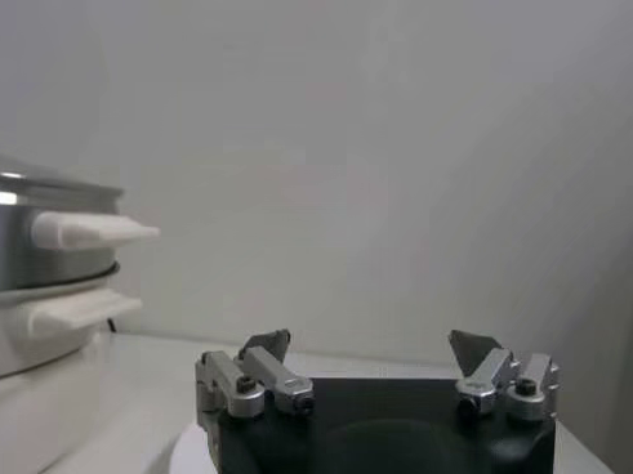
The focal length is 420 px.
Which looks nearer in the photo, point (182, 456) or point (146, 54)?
point (182, 456)

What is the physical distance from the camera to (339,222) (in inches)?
26.00

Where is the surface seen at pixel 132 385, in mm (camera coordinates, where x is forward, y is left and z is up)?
(500, 210, -171)

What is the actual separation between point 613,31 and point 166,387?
2.739ft

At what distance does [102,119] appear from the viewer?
674 millimetres

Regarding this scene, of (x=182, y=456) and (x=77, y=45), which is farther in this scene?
(x=77, y=45)

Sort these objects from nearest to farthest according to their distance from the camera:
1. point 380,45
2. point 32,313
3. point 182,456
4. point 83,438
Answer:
1. point 32,313
2. point 182,456
3. point 83,438
4. point 380,45

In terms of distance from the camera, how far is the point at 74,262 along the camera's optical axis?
1.049 feet

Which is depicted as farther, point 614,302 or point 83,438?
point 614,302

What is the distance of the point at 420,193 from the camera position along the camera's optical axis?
2.152ft

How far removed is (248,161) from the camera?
662 millimetres

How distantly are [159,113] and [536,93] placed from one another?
593mm

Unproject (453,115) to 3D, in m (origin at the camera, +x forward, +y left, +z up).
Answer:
(0.647, -0.216, 0.191)

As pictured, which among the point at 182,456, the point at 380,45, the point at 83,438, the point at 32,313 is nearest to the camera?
the point at 32,313

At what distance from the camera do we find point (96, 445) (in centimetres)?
38.0

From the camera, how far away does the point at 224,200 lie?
667 millimetres

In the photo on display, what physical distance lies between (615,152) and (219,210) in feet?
2.125

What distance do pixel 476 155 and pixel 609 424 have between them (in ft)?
1.688

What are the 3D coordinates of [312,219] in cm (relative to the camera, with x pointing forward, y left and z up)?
(66.1, 0.4, 2.7)

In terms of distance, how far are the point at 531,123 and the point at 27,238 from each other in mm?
668

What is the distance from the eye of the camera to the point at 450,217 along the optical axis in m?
0.657

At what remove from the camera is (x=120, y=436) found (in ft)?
1.299

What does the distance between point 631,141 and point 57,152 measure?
3.015 ft
